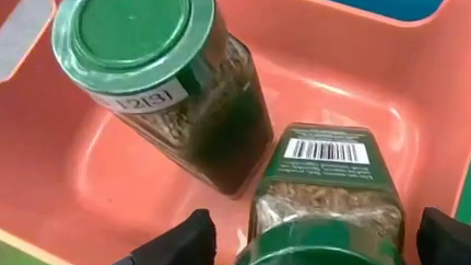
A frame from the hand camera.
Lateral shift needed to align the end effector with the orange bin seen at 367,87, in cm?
Right 3.5 cm

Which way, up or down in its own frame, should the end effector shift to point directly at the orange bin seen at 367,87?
Up

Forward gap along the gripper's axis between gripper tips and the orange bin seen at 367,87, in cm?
9.6 cm

